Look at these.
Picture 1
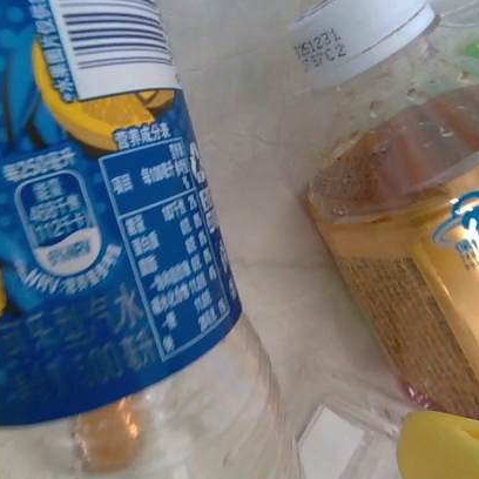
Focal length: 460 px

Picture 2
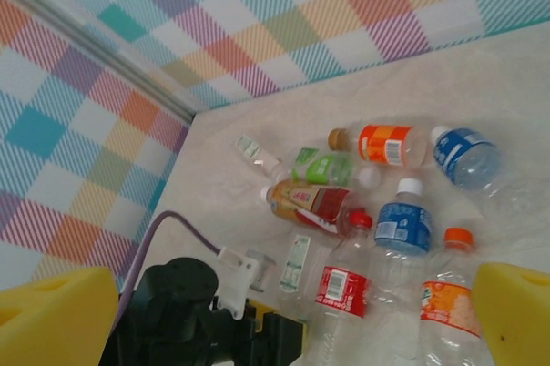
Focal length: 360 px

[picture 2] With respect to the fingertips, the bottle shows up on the right side of the frame.
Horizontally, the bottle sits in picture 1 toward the left.
